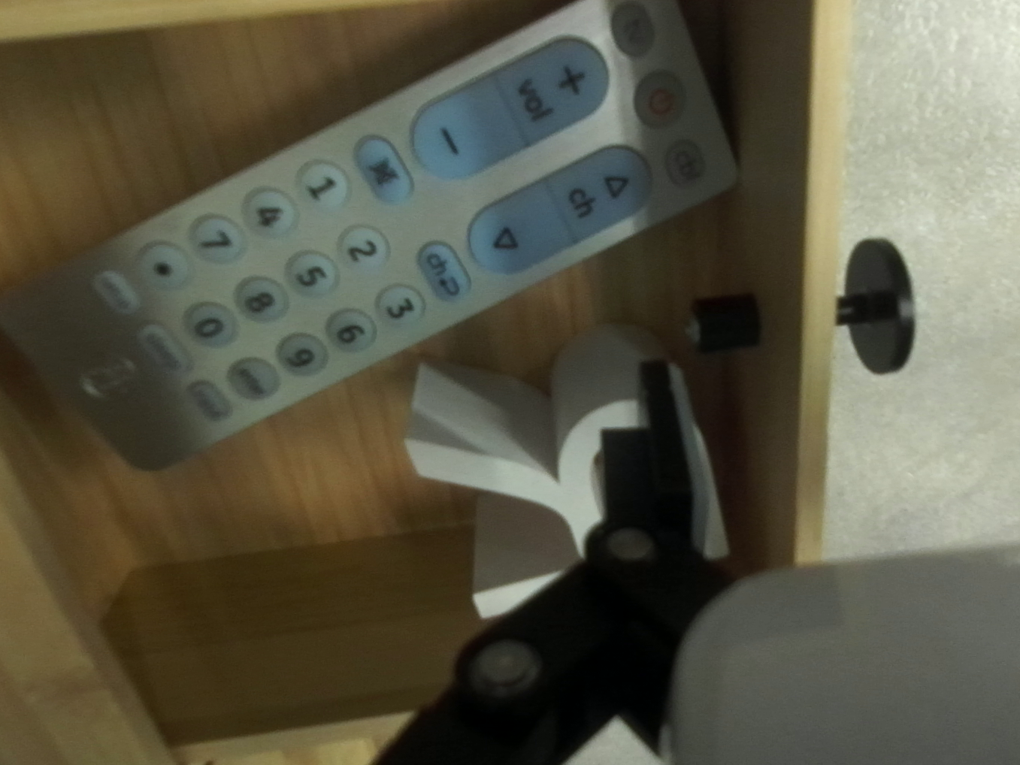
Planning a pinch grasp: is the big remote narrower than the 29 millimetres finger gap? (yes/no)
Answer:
No.
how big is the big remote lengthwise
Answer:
About 156 millimetres.
